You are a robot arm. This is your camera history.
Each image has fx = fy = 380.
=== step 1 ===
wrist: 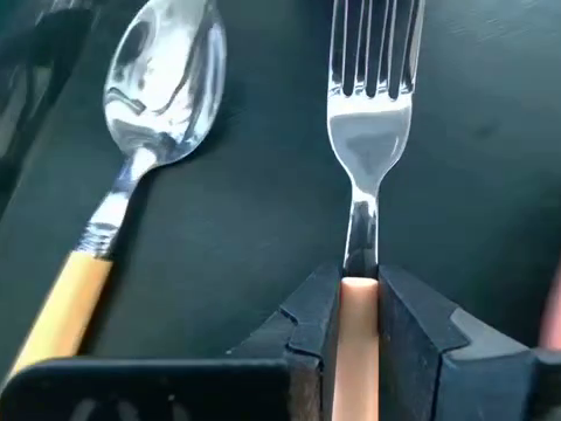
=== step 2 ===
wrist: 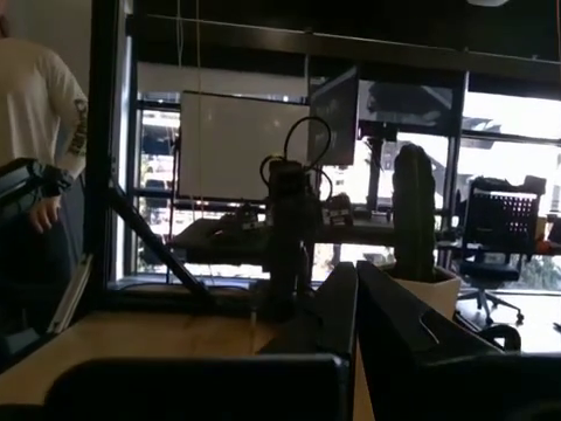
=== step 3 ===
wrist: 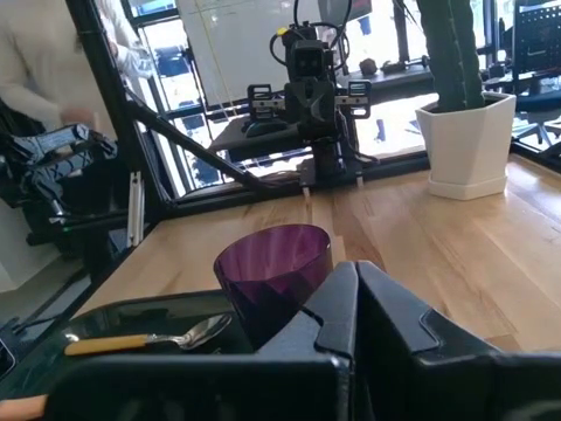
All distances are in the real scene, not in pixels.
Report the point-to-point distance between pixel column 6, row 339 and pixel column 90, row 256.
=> 46.5 centimetres
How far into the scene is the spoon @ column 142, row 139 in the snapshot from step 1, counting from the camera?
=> 14.2 centimetres
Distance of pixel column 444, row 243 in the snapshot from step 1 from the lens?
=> 12.9 centimetres
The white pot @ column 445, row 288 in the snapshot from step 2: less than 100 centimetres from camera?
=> Yes
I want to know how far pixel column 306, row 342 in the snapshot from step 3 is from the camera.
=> 6.2 centimetres
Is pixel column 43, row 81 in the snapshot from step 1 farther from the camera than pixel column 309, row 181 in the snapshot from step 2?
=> No
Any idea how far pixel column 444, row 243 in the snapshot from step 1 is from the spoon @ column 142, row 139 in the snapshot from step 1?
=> 11.4 centimetres
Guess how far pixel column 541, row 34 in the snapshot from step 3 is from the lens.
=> 218.6 centimetres
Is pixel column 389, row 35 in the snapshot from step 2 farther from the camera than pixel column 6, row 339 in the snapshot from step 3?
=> Yes
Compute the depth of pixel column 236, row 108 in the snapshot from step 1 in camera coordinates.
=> 14.5 centimetres
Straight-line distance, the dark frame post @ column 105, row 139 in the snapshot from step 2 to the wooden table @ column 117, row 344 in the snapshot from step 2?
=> 37.0 centimetres
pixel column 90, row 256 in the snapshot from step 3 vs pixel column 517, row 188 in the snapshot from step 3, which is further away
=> Pixel column 90, row 256 in the snapshot from step 3
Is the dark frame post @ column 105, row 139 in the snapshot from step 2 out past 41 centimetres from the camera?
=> Yes
